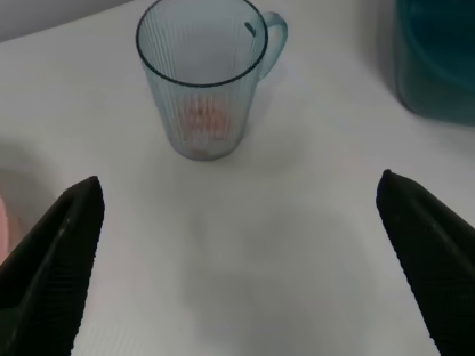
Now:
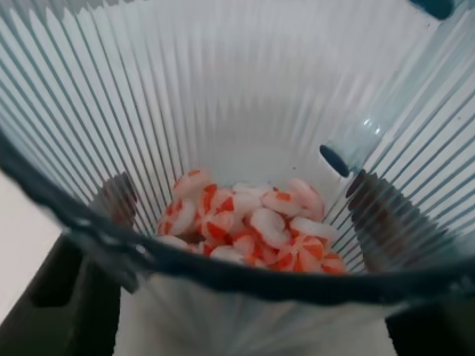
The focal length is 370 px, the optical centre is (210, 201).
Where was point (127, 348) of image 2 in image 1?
[162, 158]
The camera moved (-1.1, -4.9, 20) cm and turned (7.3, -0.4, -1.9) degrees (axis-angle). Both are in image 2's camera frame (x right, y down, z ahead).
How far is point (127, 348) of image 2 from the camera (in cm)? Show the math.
Match in image 1: (162, 158)
Lens distortion: small
With the camera's turn undone = (162, 158) rotated by (-7.3, 0.4, 1.9) degrees = (166, 204)
Parallax in y = 204 - 348 = -144 px
Pixels from centre = 204 - 201 = 3 px
Depth = (focal length * move down - pixels from centre * move ahead) / parallax = (370 * (-4.9) - 3 * 20) / (-144) = (-1813 - 60) / (-144) = -1873 / (-144) = 13.0 cm
